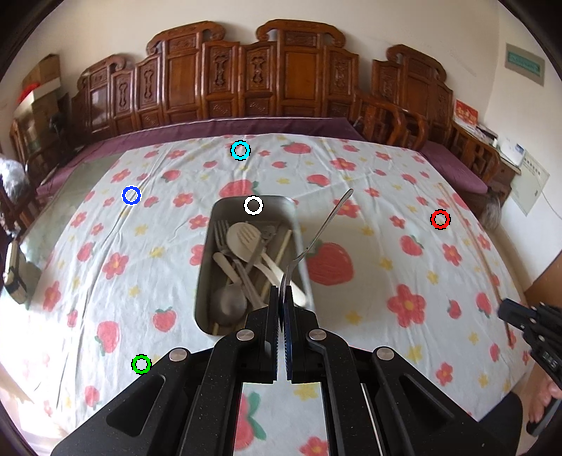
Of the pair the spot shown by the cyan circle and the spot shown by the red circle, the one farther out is the spot shown by the cyan circle.
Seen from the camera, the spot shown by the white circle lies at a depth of 13.2 in.
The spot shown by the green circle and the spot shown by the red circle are 24.3 in apart.
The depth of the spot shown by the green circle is 7.6 in.
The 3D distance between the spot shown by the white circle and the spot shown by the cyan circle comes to 11.4 in.
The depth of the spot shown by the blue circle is 16.1 in.
